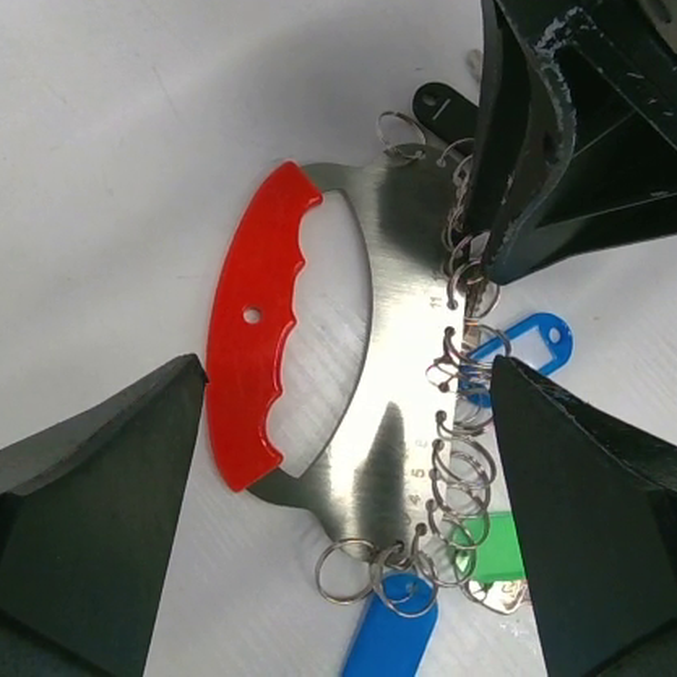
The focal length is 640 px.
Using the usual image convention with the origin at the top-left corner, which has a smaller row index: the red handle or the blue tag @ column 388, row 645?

the red handle

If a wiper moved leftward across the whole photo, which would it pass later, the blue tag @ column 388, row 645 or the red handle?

the red handle

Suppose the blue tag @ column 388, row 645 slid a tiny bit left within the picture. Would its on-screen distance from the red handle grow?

no

